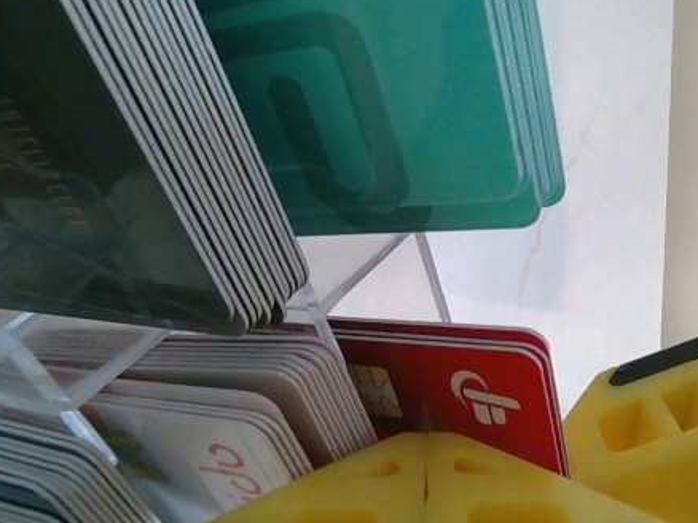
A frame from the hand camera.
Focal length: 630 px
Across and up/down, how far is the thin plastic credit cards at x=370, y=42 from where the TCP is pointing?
Left by 0.2 inches, up by 2.4 inches.

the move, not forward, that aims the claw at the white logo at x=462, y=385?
Right by 0.2 inches, up by 0.6 inches.

